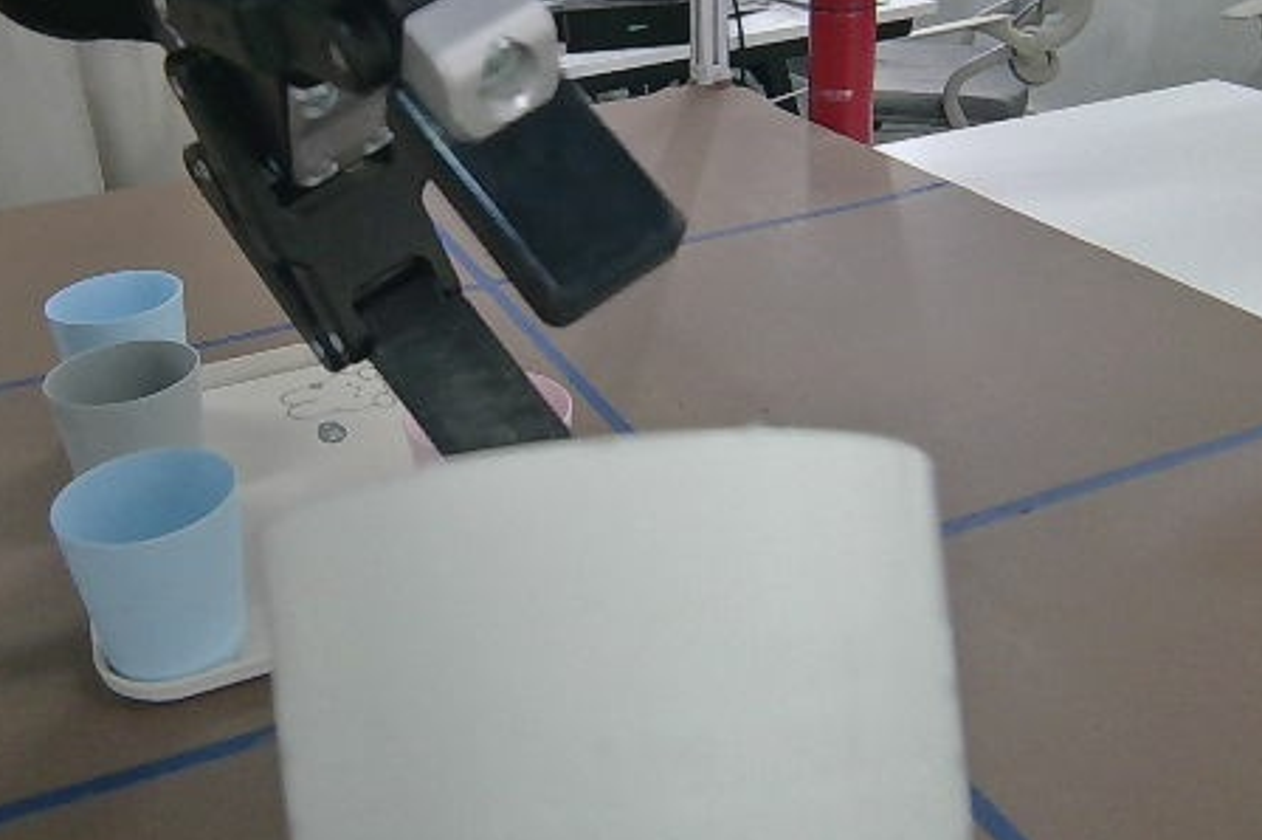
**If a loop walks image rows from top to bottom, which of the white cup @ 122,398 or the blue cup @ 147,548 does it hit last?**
the blue cup

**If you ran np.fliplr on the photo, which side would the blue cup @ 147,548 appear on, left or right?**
right

